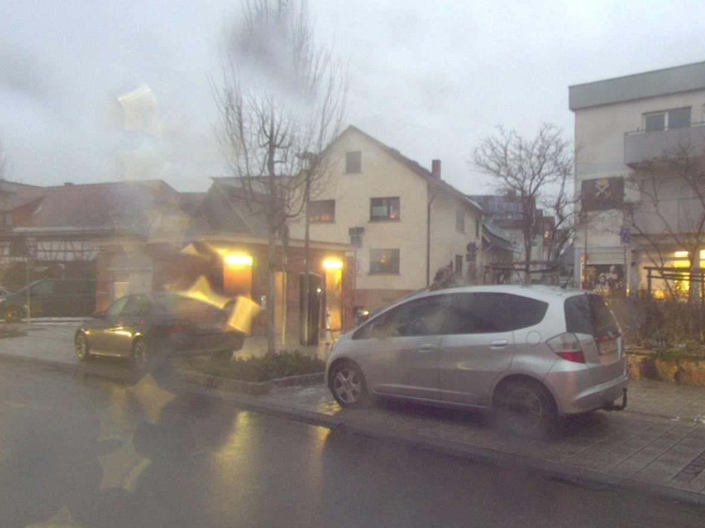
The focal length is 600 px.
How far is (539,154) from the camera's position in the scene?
11.1 metres

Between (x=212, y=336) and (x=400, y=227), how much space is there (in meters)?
20.7

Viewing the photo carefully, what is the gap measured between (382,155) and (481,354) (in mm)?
26285

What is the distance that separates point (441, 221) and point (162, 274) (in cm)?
1742

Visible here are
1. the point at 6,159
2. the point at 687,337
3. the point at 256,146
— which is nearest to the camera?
the point at 687,337

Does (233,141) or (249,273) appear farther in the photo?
(249,273)

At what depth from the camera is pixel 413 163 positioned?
37360 mm

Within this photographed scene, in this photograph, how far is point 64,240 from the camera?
52299 millimetres

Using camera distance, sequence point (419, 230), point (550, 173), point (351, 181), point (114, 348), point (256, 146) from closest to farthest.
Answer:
point (256, 146)
point (550, 173)
point (114, 348)
point (419, 230)
point (351, 181)

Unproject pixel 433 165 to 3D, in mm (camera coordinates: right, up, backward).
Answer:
(5877, 6894, -42571)

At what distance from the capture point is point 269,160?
10063 mm

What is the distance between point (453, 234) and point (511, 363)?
1159 inches

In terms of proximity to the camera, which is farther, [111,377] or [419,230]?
[419,230]

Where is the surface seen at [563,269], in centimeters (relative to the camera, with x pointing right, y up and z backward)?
(411, -10, -1125)

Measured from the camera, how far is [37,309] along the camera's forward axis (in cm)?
2659

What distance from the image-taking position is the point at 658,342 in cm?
893

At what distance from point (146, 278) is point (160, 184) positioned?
35.7 meters

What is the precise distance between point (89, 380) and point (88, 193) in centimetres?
5059

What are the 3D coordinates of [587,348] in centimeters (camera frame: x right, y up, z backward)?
(225, -78, -550)

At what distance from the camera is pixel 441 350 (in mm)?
6419

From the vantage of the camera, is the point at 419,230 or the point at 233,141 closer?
the point at 233,141

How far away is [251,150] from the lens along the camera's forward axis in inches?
410

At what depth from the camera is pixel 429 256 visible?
30.5 metres
